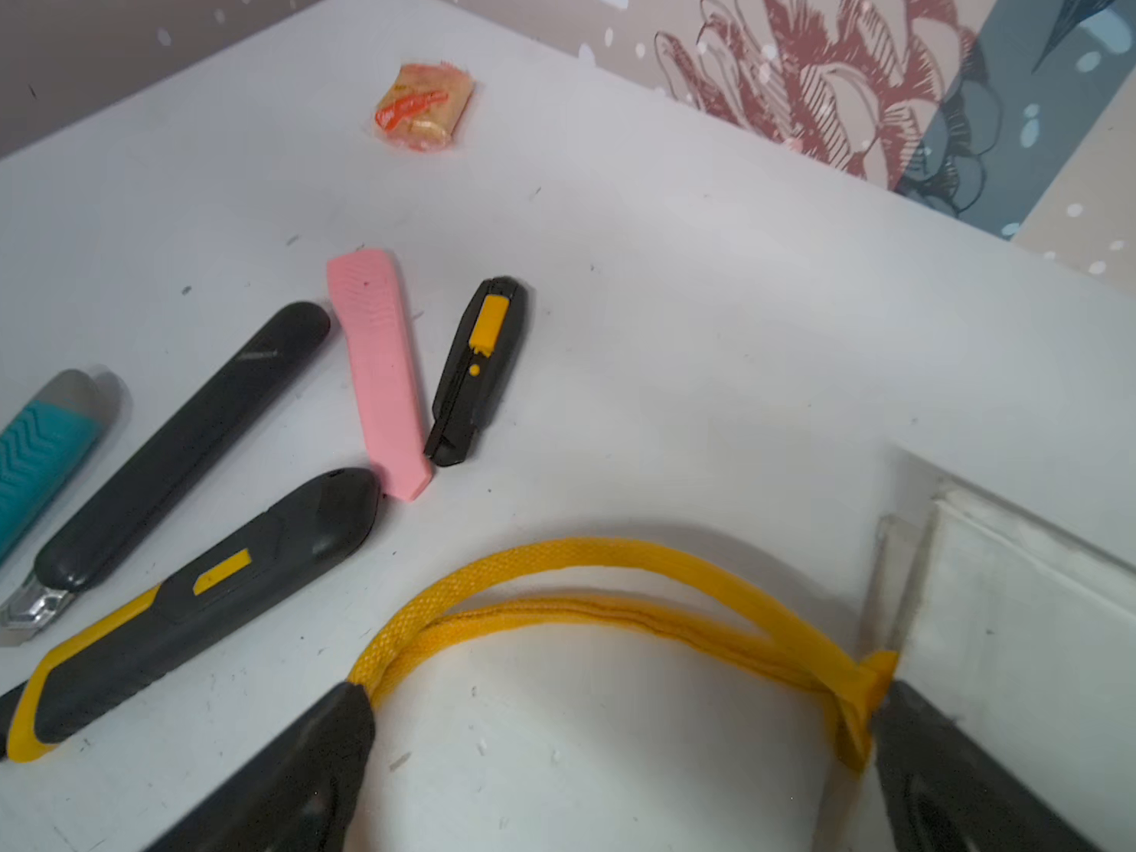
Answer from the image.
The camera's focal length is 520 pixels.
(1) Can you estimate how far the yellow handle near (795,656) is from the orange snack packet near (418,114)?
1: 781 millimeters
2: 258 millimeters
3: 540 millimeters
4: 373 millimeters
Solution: 4
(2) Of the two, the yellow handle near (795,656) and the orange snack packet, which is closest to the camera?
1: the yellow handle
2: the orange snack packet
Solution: 1
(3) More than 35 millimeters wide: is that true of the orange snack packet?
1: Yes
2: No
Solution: 1
